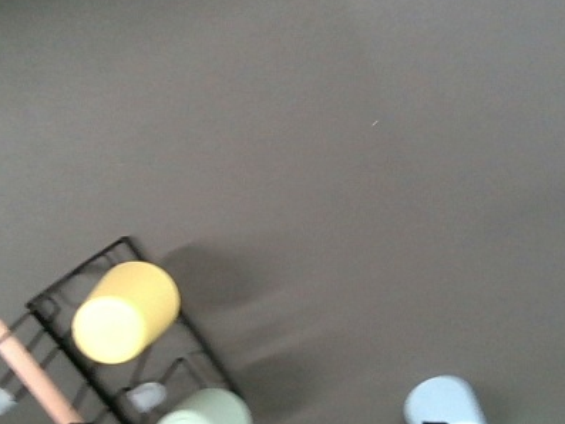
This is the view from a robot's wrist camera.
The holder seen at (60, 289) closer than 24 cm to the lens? no
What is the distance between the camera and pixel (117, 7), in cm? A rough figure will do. 53 cm
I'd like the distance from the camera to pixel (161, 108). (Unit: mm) 553 mm
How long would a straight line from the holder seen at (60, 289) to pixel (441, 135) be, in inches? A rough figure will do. 17 in
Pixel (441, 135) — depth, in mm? 566 mm
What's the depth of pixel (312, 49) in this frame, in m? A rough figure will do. 0.55 m
